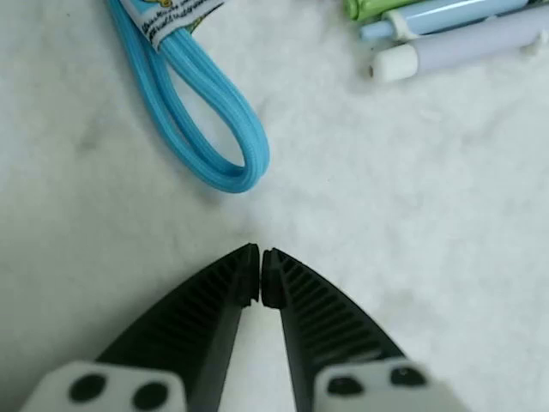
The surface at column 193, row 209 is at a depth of 149 millimeters.
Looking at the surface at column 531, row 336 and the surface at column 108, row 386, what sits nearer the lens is the surface at column 108, row 386.
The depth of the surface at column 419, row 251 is 155 millimeters.
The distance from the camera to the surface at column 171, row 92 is 144 millimeters.
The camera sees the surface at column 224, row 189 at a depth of 143 millimeters.
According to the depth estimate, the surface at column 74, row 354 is 139 millimeters from the camera.
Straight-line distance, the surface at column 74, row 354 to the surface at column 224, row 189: 80 millimeters.
